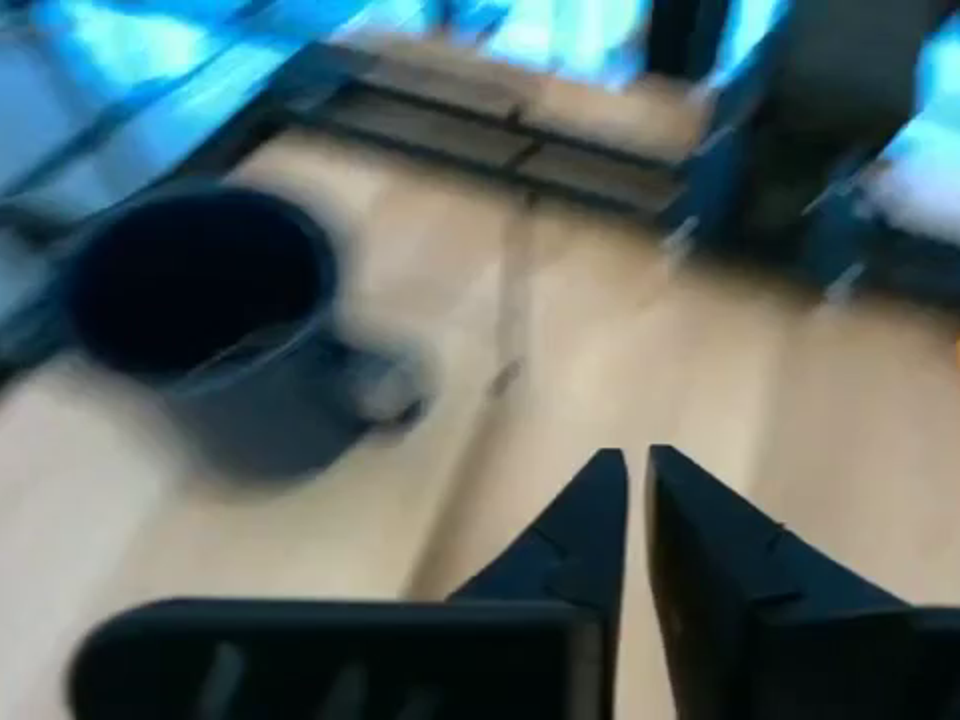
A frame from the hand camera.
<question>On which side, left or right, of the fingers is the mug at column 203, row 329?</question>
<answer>Left, that's it.</answer>
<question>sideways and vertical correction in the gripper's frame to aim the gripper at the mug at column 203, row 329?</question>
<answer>The gripper should go 7.0 in left and 1.0 in down.</answer>
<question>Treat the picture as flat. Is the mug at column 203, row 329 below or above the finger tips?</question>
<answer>The mug at column 203, row 329 appears above the finger tips in the picture.</answer>
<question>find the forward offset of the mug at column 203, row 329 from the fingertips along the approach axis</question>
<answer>6.9 in forward.</answer>
